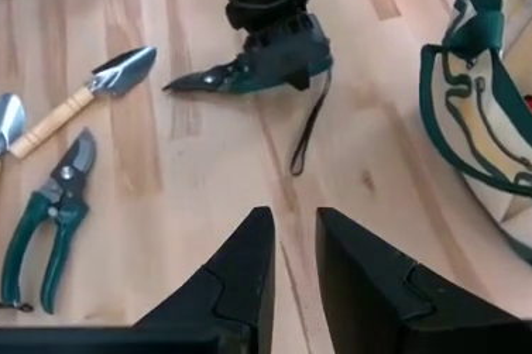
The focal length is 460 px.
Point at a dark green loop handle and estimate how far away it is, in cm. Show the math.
Location: (37, 215)
Opposite edges: (5, 302), (40, 194)
Size in pixels = sqrt((40 - 5)^2 + (302 - 194)^2) = 114 px
Real size ≈ 9.1 cm
Depth = focal length * real size / size in pixels = 460 * 9.1 / 114 = 36.7 cm
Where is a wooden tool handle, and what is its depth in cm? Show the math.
Location: (65, 112)
Opposite edges: (13, 155), (89, 91)
Size in pixels = sqrt((89 - 13)^2 + (155 - 91)^2) = 99 px
Real size ≈ 9.2 cm
Depth = focal length * real size / size in pixels = 460 * 9.2 / 99 = 42.7 cm
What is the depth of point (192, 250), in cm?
37.6
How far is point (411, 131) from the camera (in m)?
0.40
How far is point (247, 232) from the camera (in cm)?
9.0
